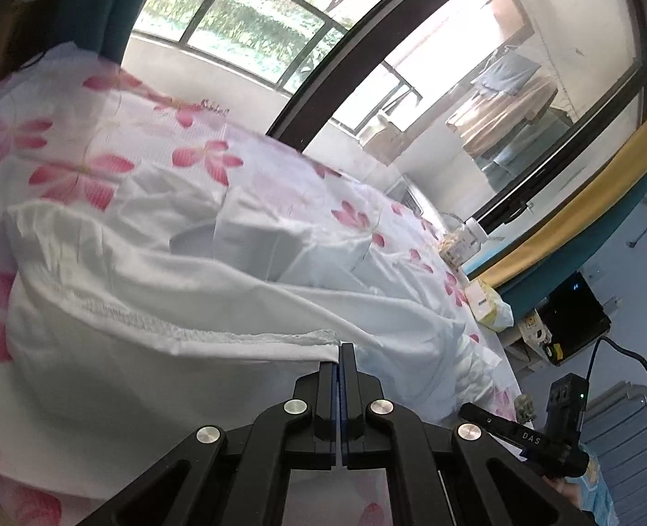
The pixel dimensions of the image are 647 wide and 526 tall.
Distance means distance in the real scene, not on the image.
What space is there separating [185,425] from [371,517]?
0.505 ft

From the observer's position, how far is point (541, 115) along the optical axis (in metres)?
1.075

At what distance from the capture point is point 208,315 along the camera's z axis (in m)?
0.149

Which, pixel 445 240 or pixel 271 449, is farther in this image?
pixel 445 240

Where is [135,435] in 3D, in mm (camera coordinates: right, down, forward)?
(-103, 90, 105)

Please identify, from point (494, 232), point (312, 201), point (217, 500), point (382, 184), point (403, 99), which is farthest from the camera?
point (382, 184)

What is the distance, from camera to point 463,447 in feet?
0.184

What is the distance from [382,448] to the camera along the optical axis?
6.5 centimetres

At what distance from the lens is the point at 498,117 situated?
1.132m

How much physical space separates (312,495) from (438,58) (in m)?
2.558

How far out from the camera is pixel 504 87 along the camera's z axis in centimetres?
106.8

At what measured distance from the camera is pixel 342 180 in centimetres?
51.9

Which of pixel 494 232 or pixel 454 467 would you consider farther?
pixel 494 232

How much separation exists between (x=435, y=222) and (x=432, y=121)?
0.855 metres

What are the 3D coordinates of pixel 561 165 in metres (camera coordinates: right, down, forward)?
(0.908, -0.395, 0.749)

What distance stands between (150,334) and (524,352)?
153.4 cm

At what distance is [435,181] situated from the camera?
8.052 ft
